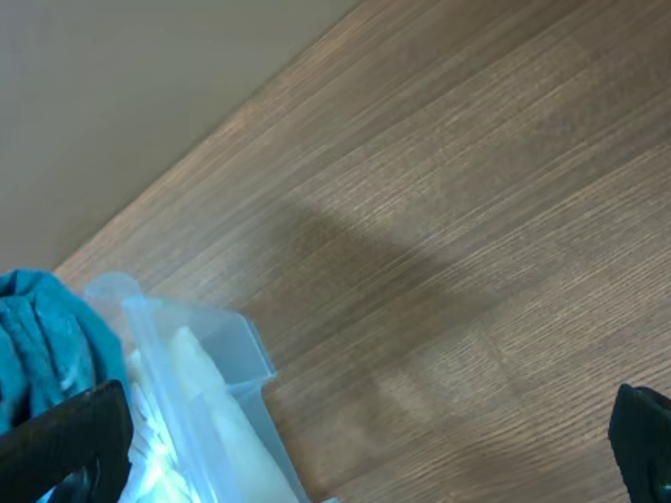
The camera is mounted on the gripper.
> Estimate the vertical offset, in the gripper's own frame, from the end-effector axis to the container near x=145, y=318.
You'd move 10.7 cm down.
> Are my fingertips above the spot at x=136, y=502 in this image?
Yes.
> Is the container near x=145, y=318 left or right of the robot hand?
It's left for the container near x=145, y=318.
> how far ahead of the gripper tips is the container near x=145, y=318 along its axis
Roughly 17.8 cm ahead of the tips.
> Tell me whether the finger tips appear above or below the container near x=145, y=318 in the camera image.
The finger tips appear below the container near x=145, y=318 in the camera image.
